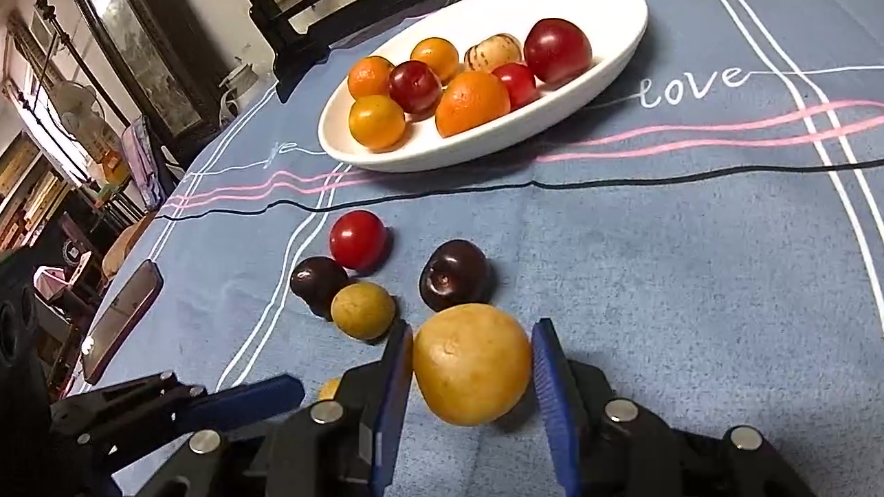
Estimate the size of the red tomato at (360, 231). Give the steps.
Real size ≈ 3.2 cm
Endpoints: (348, 268), (367, 211)
Size in the image = √((367 - 348)² + (268 - 211)²) = 60 px
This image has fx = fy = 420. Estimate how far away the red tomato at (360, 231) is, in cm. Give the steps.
Distance from the camera = focal length × real size / size in the image = 420 × 3.2 / 60 = 22.4 cm
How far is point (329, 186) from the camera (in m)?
0.297
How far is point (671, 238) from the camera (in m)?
0.152
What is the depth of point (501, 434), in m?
0.133
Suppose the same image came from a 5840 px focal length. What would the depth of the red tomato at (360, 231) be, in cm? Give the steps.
Distance from the camera = focal length × real size / size in the image = 5840 × 3.2 / 60 = 311.5 cm
